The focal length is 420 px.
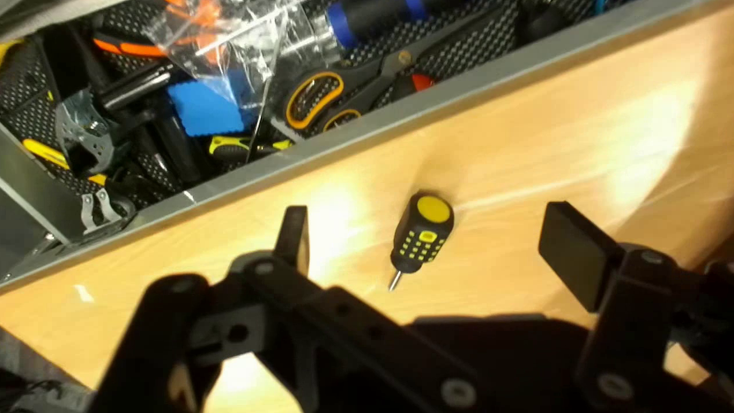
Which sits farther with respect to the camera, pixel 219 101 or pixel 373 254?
pixel 219 101

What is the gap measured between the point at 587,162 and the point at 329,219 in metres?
0.173

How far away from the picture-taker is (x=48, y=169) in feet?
1.454

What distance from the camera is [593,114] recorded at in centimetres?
24.1

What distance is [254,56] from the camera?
34.0cm

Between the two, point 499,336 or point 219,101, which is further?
point 219,101

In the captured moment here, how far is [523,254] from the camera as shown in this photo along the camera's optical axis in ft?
1.005

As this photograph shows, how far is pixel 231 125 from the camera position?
36.0 centimetres

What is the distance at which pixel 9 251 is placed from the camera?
47.4cm

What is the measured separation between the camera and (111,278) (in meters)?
0.361

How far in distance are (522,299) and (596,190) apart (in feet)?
0.354

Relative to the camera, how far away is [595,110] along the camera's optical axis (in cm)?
23.9

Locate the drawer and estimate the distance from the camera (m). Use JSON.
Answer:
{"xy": [23, 179], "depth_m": 0.424}

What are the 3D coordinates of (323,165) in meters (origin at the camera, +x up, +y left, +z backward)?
(0.027, 0.029, -0.280)

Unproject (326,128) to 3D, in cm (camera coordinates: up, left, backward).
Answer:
(7.0, 3.6, -37.9)

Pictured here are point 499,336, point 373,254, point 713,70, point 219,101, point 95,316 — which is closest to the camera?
point 499,336

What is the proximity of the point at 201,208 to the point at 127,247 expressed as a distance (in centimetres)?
7.3
